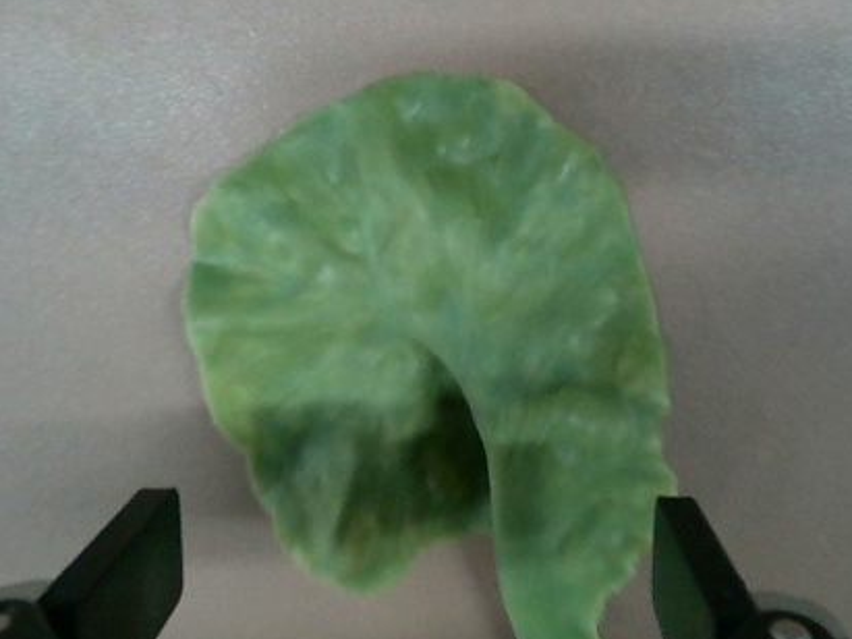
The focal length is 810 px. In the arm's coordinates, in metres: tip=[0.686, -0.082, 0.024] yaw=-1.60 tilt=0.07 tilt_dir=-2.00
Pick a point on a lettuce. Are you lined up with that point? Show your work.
Lettuce: pixel (423, 370)
Where the gripper would land: (418, 486)
Gap right in the picture ≈ 0.002 m
Gap up in the picture ≈ 0.028 m
Picture right, in the arm's axes = (cos(yaw), sin(yaw)) = (cos(-1.60), sin(-1.60)) = (-0.029, -1.000)
Picture up, in the arm's axes = (-sin(yaw), cos(yaw)) = (1.000, -0.029)
Move = gap right × picture right + gap up × picture up = 0.002 × (-0.029, -1.000) + 0.028 × (1.000, -0.029) = (0.028, -0.003) m
New position = tip + move = (0.686, -0.082) + (0.028, -0.003) = (0.714, -0.085) m
Length of the move = √(0.028² + (-0.003)²) = 0.028 m
Lined up (within 0.02 m)? 0.028 ≥ 0.02, so no
